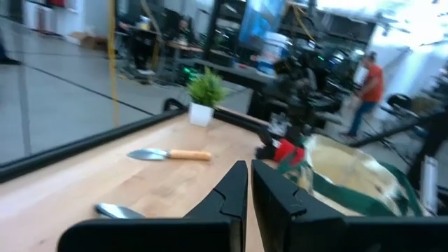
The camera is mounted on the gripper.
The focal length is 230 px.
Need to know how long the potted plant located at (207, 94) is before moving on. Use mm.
156
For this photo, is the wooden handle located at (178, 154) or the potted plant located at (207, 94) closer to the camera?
wooden handle
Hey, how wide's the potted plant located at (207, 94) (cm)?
9.8
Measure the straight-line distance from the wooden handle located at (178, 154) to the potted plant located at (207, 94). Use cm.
24.1
